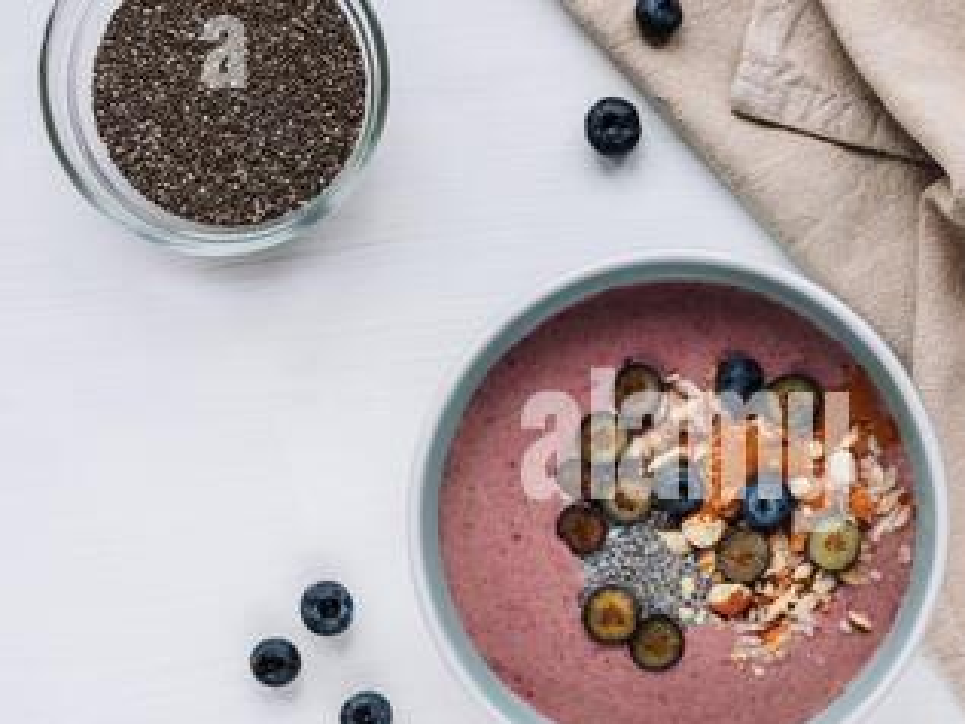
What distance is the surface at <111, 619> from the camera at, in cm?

The camera is 77.7 centimetres from the surface at <111, 619>.

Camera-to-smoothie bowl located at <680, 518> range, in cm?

Roughly 73.3 centimetres from the viewpoint.

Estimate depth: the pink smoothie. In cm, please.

73.0 centimetres from the camera.

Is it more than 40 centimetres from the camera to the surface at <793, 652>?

Yes.

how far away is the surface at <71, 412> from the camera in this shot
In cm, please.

77.0 centimetres.

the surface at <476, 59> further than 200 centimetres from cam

No.

